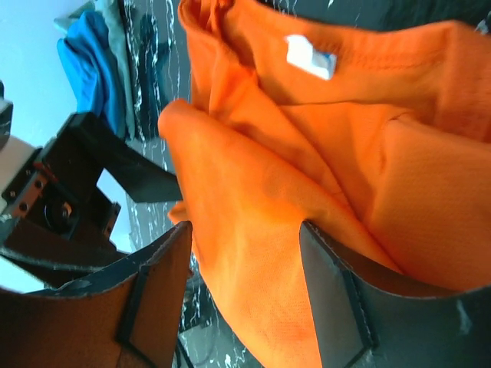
Depth reading at the cloth at (374, 152)?
(1) 8.1cm
(2) 11.7cm
(2)
To get my fingers lined up with the cloth at (374, 152), which way and how far do I move sideways?
(1) 5.1cm left
(2) 5.1cm right
(2)
